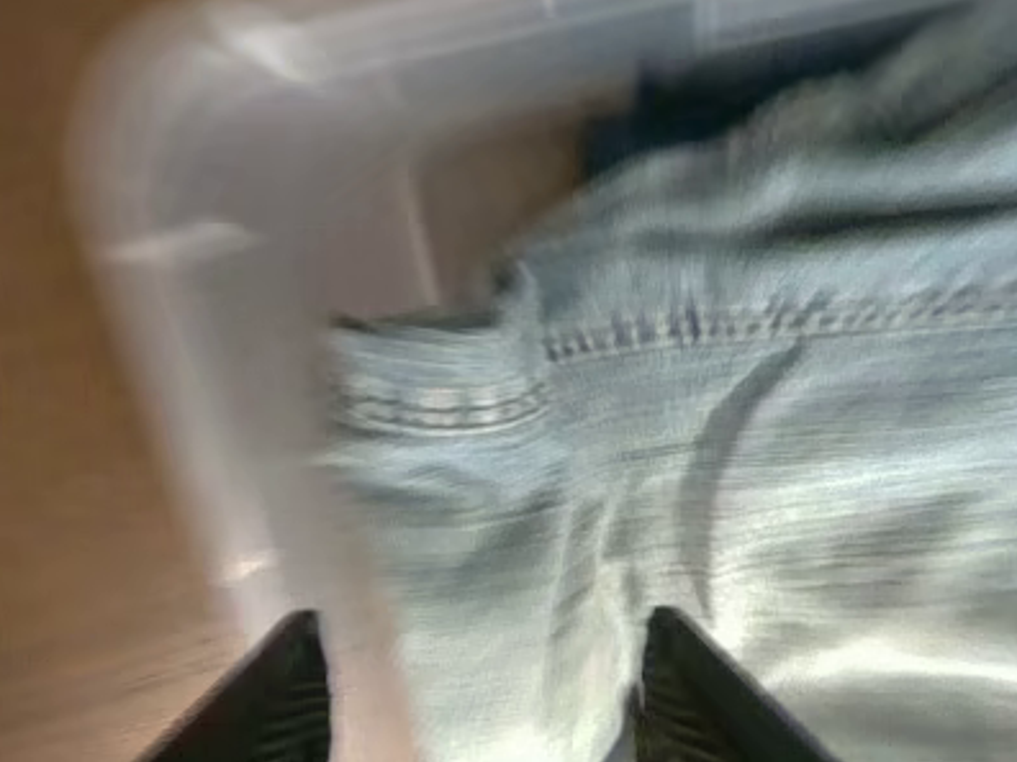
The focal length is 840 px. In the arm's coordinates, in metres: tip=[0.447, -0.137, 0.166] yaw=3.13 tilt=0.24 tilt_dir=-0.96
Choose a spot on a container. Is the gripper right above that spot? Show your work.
Container: at (183, 229)
Where the gripper would land: (543, 436)
Gap right in the picture ≈ -0.128 m
Gap up in the picture ≈ 0.027 m
Picture right, in the arm's axes = (cos(yaw), sin(yaw)) = (cos(3.13), sin(3.13)) = (-1.000, 0.012)
Picture up, in the arm's axes = (-sin(yaw), cos(yaw)) = (-0.012, -1.000)
Move = gap right * picture right + gap up * picture up = -0.128 * (-1.000, 0.012) + 0.027 * (-0.012, -1.000) = (0.128, -0.029) m
New position = tip + move = (0.447, -0.137) + (0.128, -0.029) = (0.575, -0.166) m
Distance to move = sqrt(0.128^2 + (-0.029)^2) = 0.131 m
Lined up (within 0.02 m)? 0.131 >= 0.02, so no
